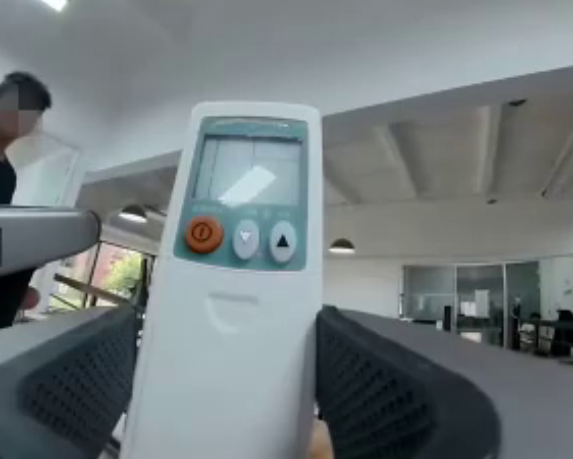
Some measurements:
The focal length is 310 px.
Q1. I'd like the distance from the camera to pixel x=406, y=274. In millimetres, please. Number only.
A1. 6958

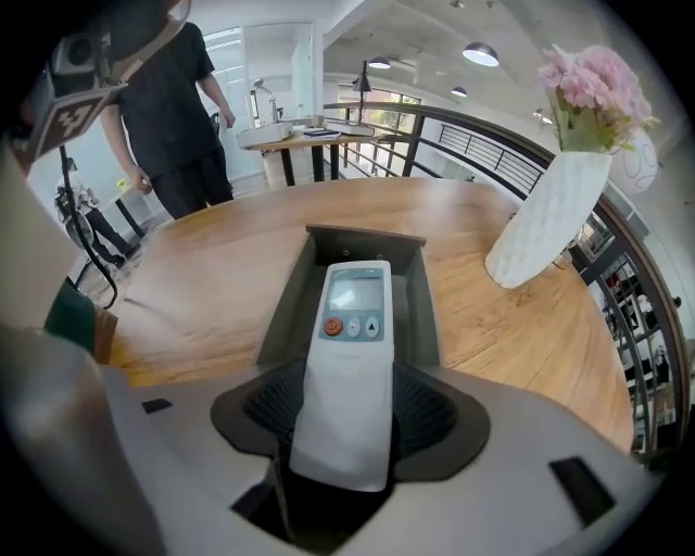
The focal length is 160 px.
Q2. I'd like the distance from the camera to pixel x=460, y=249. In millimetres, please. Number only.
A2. 214

